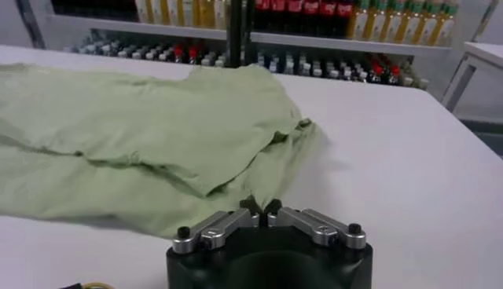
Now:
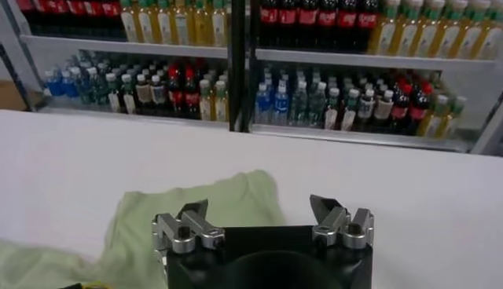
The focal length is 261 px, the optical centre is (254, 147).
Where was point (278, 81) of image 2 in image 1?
[270, 62]
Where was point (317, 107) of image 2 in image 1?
hidden
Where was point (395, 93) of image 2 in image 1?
[369, 74]
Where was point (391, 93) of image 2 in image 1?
[366, 74]
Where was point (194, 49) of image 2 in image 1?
[197, 31]
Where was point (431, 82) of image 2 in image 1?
[402, 68]
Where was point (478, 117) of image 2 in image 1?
[437, 96]
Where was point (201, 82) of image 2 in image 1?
[202, 60]
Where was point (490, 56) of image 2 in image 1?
[445, 44]
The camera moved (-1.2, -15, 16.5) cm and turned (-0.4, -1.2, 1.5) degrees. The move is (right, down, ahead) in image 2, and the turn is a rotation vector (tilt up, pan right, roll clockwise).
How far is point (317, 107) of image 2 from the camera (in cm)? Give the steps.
In image 1: hidden, so can't triangulate
Depth by eye ≈ 110.2 cm
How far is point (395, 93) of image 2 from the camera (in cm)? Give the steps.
In image 1: (369, 74)
Lens distortion: small
Without the rotation = (369, 74) rotated by (0.4, 1.2, -1.5) degrees = (374, 68)
Shift in y = 68 − 93 = -25 px
Pixels from centre = 68 − 147 = -79 px
Depth = (focal length × move down − pixels from centre × move ahead) ÷ shift = (261 × (-15) − (-79) × 16.5) ÷ (-25) = (-3915 − (-1303.5)) ÷ (-25) = -2611.5 ÷ (-25) = 104.5 cm
